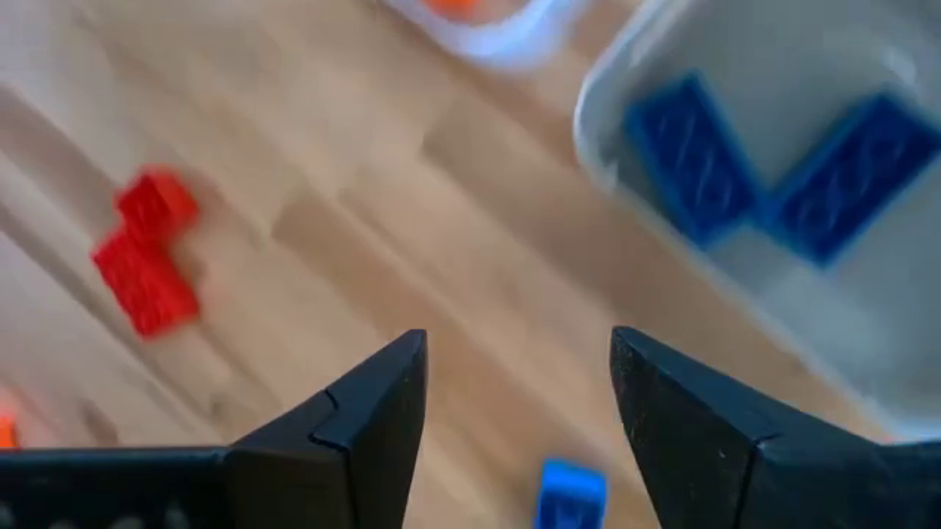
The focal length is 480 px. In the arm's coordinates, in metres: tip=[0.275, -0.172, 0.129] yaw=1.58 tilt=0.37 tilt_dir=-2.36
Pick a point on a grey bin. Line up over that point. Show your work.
Grey bin: pixel (765, 294)
Going straight down, the gripper lands at: (571, 276)
Offset right in the picture: about 0.090 m
Offset up in the picture: about -0.006 m
Picture right, in the arm's axes = (cos(yaw), sin(yaw)) = (cos(1.58), sin(1.58)) = (-0.009, 1.000)
Picture up, in the arm's axes = (-sin(yaw), cos(yaw)) = (-1.000, -0.009)
Move = offset right * picture right + offset up * picture up = 0.090 * (-0.009, 1.000) + (-0.006) * (-1.000, -0.009) = (0.005, 0.090) m
New position = tip + move = (0.275, -0.172) + (0.005, 0.090) = (0.280, -0.082) m
Distance to move = sqrt(0.005^2 + 0.090^2) = 0.090 m
Lined up already (within 0.02 m)? 0.090 >= 0.02, so no
